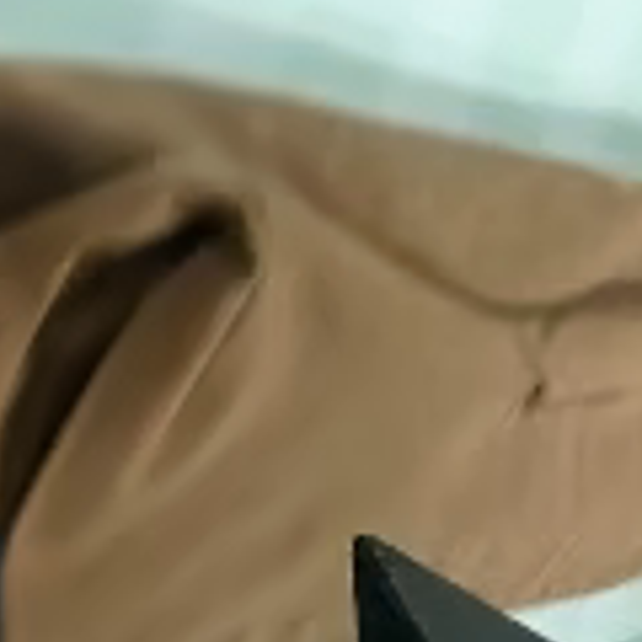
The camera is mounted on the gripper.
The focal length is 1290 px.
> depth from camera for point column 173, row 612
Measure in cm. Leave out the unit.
33.3
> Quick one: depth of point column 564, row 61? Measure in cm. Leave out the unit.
37.4
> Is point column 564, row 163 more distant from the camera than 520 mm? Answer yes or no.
No
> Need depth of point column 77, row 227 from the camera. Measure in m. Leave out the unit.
0.253
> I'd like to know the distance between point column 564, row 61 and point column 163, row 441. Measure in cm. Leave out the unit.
16.5
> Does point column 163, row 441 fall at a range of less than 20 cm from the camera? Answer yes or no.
No
